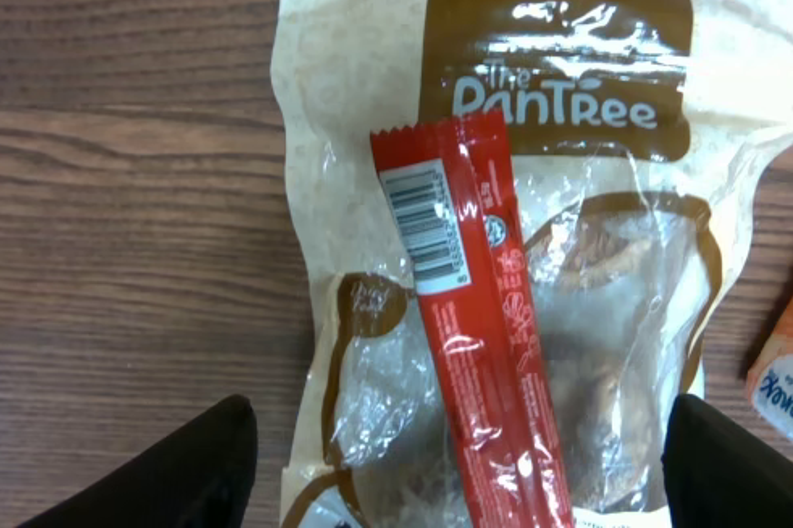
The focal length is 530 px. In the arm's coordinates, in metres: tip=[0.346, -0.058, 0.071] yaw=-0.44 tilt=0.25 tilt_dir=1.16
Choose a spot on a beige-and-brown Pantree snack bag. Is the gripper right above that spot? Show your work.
Beige-and-brown Pantree snack bag: at (641, 52)
Spot straight below the gripper: (450, 333)
Gap right in the picture ≈ 0.049 m
Gap up in the picture ≈ 0.072 m
Picture right, in the arm's axes = (cos(yaw), sin(yaw)) = (cos(-0.44), sin(-0.44)) = (0.905, -0.426)
Picture up, in the arm's axes = (-sin(yaw), cos(yaw)) = (0.426, 0.905)
Move = gap right × picture right + gap up × picture up = 0.049 × (0.905, -0.426) + 0.072 × (0.426, 0.905) = (0.075, 0.044) m
Goal = tip + move = (0.346, -0.058) + (0.075, 0.044) = (0.421, -0.014) m
Length of the move = √(0.075² + 0.044²) = 0.087 m
Lined up (within 0.02 m)? 0.087 ≥ 0.02, so no
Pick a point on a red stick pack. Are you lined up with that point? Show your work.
Red stick pack: at (474, 291)
Spot straight below the gripper: (450, 333)
Gap right in the picture ≈ 0.007 m
Gap up in the picture ≈ 0.012 m
Picture right, in the arm's axes = (cos(yaw), sin(yaw)) = (cos(-0.44), sin(-0.44)) = (0.905, -0.426)
Picture up, in the arm's axes = (-sin(yaw), cos(yaw)) = (0.426, 0.905)
Move = gap right × picture right + gap up × picture up = 0.007 × (0.905, -0.426) + 0.012 × (0.426, 0.905) = (0.011, 0.008) m
Goal = tip + move = (0.346, -0.058) + (0.011, 0.008) = (0.357, -0.050) m
Length of the move = √(0.011² + 0.008²) = 0.014 m
Lined up (within 0.02 m)? 0.014 < 0.02, so yes
